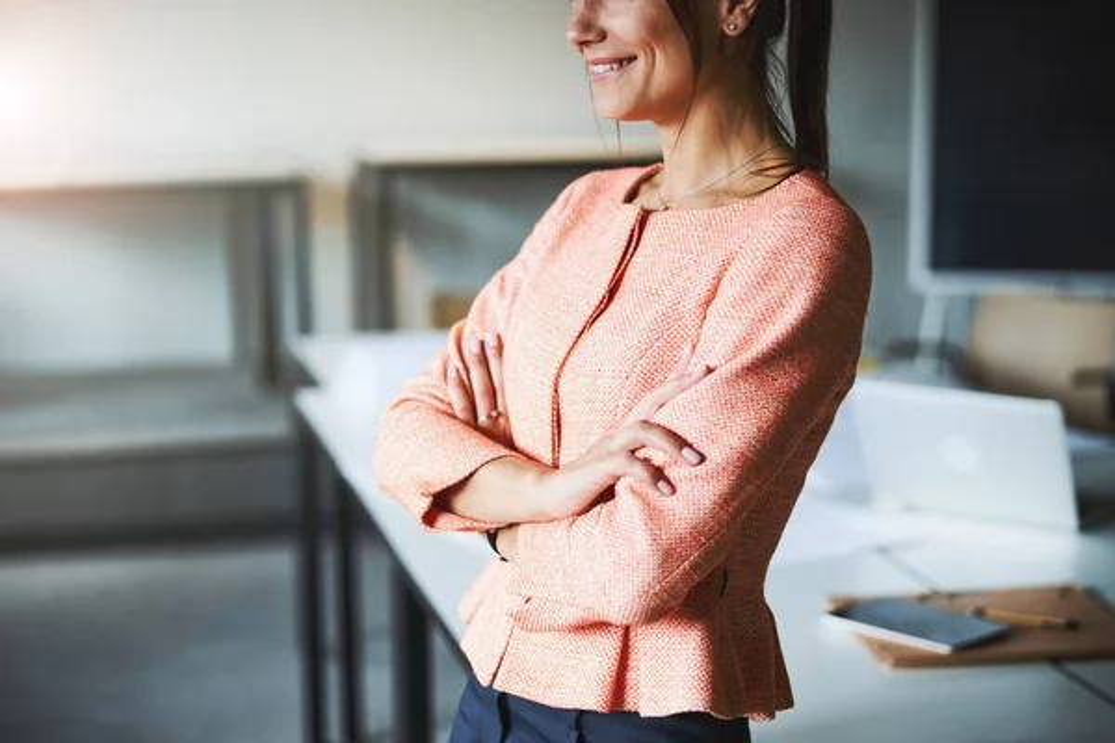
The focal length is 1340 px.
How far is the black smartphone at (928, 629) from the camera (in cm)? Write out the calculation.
Edges: (826, 614), (1008, 628)
True size across the view: about 18.0 cm
Apparent size = sqrt((1008 - 826)^2 + (628 - 614)^2) = 183 px
Depth = focal length * true size / apparent size = 1340 * 18.0 / 183 = 131.8 cm
